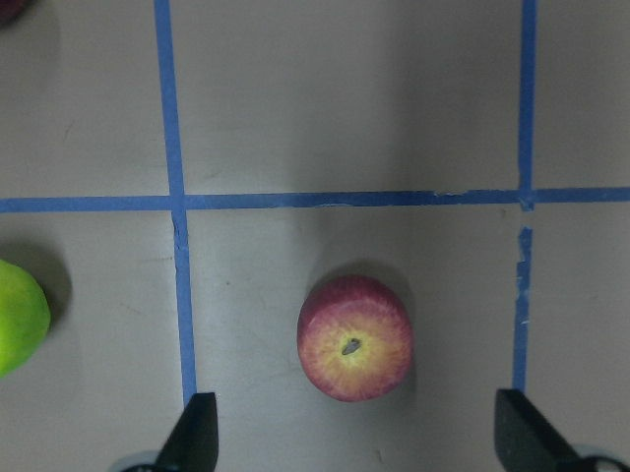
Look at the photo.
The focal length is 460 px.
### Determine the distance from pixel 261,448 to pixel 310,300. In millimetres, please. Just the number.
100

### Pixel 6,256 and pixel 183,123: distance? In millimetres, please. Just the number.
127

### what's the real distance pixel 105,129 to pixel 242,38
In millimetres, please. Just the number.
89

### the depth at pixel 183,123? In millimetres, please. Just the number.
250

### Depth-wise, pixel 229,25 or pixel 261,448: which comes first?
pixel 229,25

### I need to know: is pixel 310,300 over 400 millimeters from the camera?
No

